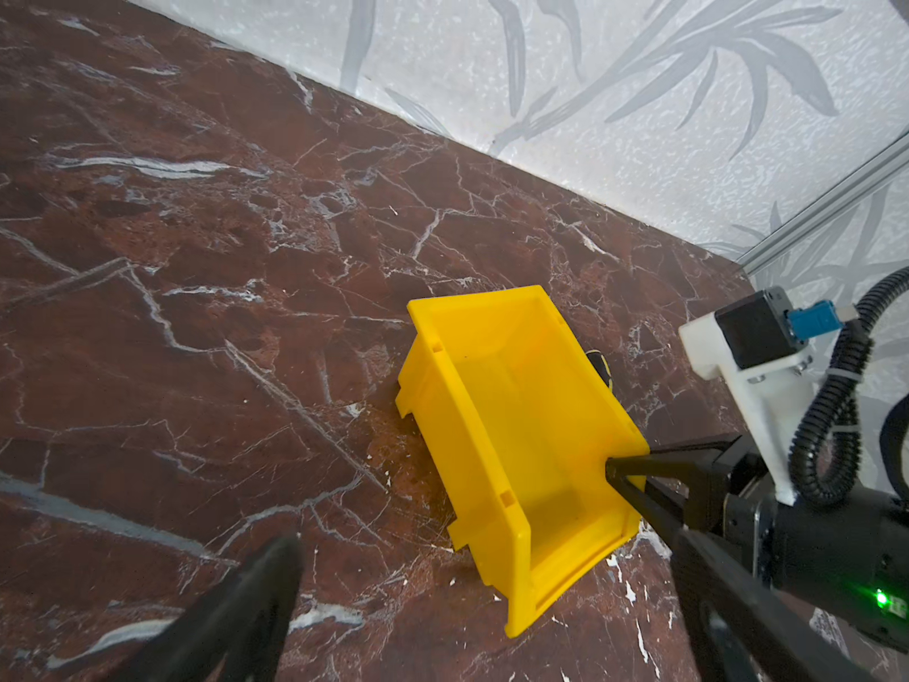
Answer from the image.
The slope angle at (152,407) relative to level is 0°.
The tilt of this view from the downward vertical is 39°.
